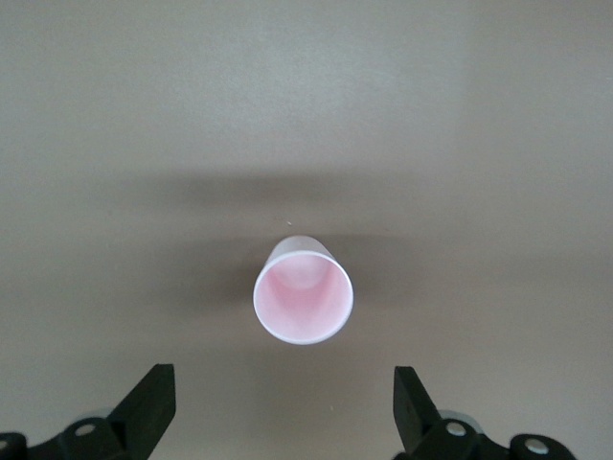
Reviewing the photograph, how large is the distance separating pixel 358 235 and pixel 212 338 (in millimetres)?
182

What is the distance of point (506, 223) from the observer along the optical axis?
1.207 ft

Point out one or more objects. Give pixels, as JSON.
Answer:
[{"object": "pink cup", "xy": [304, 298]}]

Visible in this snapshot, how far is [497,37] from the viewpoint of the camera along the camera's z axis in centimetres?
32.1

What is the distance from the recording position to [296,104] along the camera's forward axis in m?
0.324

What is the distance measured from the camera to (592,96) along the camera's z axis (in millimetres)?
340

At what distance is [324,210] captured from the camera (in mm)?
351

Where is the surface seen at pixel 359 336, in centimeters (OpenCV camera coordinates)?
(5.3, 10.8, 39.1)

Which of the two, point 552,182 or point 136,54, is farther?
point 552,182

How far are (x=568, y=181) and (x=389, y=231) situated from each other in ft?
0.600

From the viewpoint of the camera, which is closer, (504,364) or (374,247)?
(374,247)

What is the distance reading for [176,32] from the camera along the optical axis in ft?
0.990

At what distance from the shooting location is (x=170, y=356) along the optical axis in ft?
1.250

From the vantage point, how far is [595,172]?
360mm

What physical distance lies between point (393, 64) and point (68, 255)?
343 millimetres

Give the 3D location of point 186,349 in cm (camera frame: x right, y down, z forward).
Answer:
(-12.7, 11.8, 38.0)

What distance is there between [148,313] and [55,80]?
0.726 feet

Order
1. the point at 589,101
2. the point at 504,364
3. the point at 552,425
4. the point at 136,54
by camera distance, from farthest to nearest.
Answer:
the point at 552,425 → the point at 504,364 → the point at 589,101 → the point at 136,54
